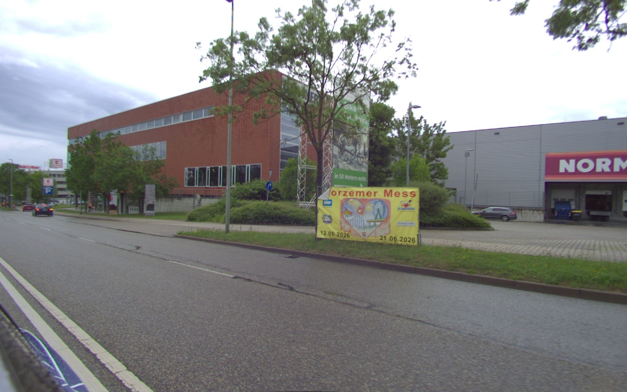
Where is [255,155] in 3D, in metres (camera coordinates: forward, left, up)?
(36.67, 5.93, 4.26)

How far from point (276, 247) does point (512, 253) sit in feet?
23.1

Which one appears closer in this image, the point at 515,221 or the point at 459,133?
the point at 515,221

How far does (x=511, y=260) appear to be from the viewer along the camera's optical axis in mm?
7371

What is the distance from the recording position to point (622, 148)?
38848 millimetres

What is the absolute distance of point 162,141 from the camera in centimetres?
4889

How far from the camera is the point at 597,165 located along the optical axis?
40142 mm

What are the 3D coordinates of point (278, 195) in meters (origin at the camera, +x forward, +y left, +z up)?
(28.72, 2.71, -0.02)

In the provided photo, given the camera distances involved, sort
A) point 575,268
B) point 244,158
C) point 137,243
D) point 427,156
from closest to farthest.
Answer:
point 575,268, point 137,243, point 427,156, point 244,158

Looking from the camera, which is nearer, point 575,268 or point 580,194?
point 575,268

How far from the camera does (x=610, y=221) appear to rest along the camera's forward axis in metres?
43.2

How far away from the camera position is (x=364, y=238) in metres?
10.7

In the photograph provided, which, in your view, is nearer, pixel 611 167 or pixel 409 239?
pixel 409 239

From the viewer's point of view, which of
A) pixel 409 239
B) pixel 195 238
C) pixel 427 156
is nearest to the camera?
pixel 409 239

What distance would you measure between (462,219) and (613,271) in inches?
483

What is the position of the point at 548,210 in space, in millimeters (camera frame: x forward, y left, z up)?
(47074, -34616, -2137)

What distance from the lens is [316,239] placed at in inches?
448

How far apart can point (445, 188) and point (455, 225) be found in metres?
2.09

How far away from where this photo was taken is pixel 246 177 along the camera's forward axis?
44201 millimetres

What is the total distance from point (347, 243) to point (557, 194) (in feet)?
164

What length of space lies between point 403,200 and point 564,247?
5.13 m

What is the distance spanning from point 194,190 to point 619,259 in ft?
139

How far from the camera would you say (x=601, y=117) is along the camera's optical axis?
44.4 m
